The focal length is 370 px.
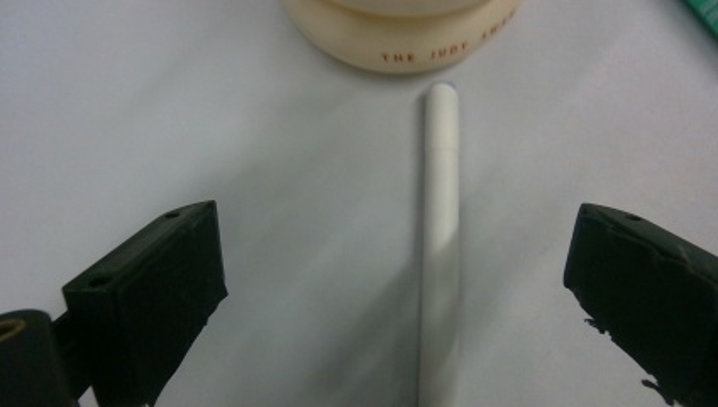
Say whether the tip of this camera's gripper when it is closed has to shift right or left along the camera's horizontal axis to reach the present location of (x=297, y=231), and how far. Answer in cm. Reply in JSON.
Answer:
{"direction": "left", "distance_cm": 3.4}

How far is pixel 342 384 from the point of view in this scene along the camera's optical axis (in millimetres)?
132

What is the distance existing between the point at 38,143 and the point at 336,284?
0.141 m

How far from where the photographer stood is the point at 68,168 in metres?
0.153

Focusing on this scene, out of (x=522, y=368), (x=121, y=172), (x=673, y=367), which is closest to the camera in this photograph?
(x=673, y=367)

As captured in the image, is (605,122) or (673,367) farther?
(605,122)

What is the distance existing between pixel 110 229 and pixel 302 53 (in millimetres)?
107

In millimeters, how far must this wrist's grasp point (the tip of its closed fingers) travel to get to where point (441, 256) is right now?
32

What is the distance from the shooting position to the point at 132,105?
157 millimetres

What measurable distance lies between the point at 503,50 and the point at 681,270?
0.120 meters

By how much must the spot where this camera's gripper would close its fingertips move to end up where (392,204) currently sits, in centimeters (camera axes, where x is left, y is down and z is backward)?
(-0.3, -0.7, -3.1)

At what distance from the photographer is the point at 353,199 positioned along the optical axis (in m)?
0.145

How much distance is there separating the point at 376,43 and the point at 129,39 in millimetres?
116

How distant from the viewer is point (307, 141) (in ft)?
0.493

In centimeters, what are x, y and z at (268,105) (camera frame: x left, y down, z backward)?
(3.8, -4.1, -15.4)

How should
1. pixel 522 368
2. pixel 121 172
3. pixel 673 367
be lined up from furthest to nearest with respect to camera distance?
1. pixel 121 172
2. pixel 522 368
3. pixel 673 367

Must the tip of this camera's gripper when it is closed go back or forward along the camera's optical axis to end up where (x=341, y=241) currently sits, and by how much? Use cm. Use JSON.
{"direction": "forward", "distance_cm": 2.9}

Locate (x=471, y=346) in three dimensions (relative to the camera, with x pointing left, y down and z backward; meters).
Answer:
(-0.041, 0.052, -0.133)

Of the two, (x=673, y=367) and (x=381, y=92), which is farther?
(x=381, y=92)

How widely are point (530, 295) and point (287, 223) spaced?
9.6 cm

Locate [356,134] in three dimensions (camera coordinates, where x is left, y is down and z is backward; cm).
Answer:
(0.1, -2.8, -15.0)

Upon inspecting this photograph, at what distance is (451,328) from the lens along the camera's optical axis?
0.130 metres

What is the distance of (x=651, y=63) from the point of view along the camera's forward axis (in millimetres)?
151

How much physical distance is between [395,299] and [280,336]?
0.147 feet

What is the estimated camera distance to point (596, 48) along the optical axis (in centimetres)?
15.3

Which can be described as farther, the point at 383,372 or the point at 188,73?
the point at 188,73

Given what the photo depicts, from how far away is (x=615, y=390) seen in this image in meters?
0.128
